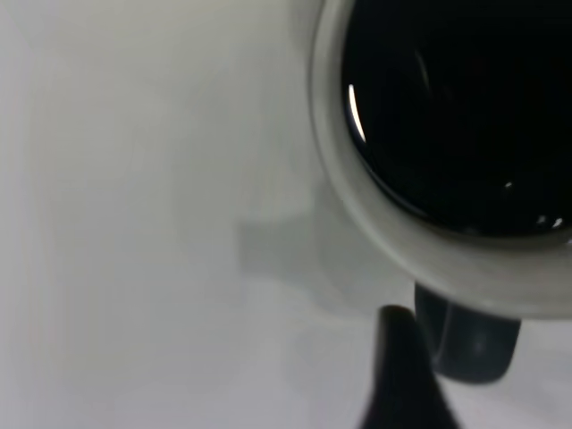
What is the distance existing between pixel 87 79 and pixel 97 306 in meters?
0.101

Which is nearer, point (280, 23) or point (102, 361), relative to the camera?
point (280, 23)

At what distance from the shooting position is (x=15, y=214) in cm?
23.9

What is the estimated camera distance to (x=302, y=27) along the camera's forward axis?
194 millimetres

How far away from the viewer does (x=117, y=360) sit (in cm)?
26.0

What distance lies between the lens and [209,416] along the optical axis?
264 mm

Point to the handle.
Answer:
(469, 344)

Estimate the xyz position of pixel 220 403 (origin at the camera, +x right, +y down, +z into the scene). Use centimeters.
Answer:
(-3.4, 8.7, 26.1)

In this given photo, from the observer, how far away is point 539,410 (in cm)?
23.7

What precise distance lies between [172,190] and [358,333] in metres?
0.099

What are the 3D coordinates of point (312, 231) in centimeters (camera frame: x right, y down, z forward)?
(0.8, 0.4, 22.2)

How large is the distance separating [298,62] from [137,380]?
0.546 feet

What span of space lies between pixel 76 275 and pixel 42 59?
93mm

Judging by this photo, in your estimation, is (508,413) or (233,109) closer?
(233,109)

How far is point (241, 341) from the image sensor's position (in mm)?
247

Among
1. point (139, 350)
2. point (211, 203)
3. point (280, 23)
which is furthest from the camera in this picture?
point (139, 350)

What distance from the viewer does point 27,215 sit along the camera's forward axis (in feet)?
0.782

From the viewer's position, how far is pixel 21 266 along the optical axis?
0.249 metres
